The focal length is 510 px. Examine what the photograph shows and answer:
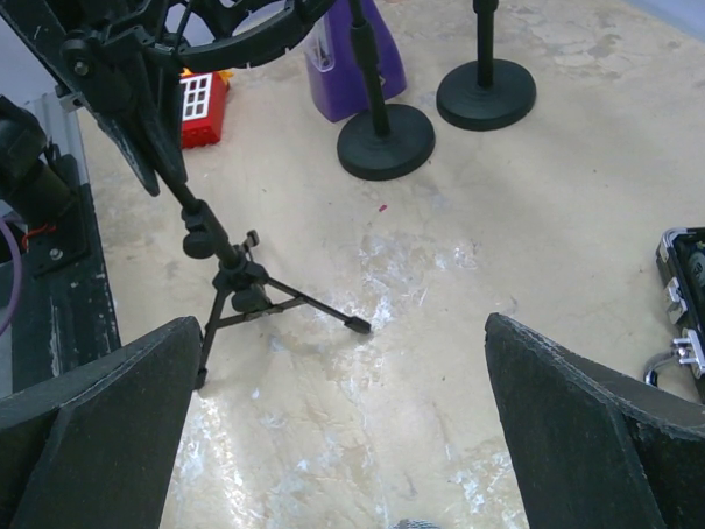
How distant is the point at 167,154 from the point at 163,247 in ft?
0.975

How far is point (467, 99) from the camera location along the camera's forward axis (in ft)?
1.852

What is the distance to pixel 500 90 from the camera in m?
0.561

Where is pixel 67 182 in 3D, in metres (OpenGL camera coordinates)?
(-0.366, 0.105, -0.638)

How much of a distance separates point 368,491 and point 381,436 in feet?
0.135

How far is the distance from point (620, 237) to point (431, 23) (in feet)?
1.341

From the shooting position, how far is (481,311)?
0.435 m

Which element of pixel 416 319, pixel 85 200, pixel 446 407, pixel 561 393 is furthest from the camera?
pixel 85 200

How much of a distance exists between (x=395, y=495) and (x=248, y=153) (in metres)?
0.424

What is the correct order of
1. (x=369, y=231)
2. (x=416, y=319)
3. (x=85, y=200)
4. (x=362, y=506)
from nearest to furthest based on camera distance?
(x=362, y=506) < (x=416, y=319) < (x=369, y=231) < (x=85, y=200)

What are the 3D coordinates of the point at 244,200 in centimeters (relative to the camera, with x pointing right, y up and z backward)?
(-12.3, 7.2, -57.2)

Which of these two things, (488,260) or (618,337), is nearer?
(618,337)

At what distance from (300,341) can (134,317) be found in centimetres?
18.5

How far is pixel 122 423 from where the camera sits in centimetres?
9.9

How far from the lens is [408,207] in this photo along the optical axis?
1.694 ft

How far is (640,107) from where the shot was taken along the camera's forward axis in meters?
0.527

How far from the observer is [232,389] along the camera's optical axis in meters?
0.443

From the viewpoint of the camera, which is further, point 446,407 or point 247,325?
point 247,325

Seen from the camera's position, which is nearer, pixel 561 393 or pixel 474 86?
pixel 561 393

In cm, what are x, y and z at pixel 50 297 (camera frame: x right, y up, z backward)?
(-33.0, -3.6, -54.4)

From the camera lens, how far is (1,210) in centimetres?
64.0

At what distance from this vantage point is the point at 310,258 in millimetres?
507

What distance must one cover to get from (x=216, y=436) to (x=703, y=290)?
0.398 meters
